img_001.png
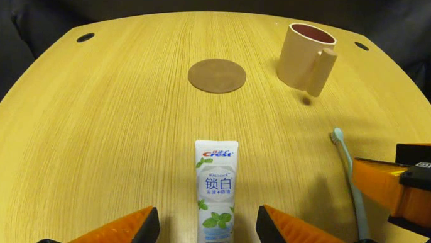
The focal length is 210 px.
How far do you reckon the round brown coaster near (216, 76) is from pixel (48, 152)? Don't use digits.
twenty-eight centimetres
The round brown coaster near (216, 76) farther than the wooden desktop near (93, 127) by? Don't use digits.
eight centimetres
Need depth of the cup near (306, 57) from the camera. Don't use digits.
twenty-six centimetres
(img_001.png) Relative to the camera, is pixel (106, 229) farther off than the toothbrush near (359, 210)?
nope
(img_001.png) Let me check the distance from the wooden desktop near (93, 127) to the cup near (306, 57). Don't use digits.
thirty-one centimetres
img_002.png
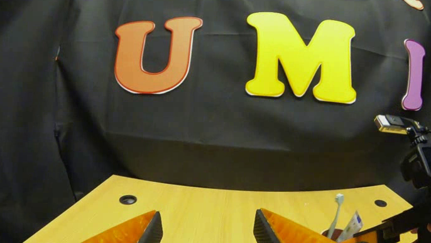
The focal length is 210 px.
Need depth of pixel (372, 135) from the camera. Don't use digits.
fifty-three centimetres
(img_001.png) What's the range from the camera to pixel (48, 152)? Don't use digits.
twenty centimetres
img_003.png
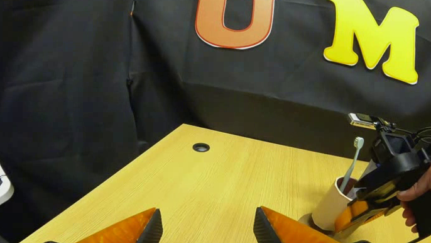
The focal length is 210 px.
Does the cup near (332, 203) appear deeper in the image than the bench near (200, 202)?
nope
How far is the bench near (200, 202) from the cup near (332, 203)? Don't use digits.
twenty-five centimetres
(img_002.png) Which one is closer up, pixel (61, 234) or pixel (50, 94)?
pixel (61, 234)
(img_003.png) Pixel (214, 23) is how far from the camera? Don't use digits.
fifty-eight centimetres
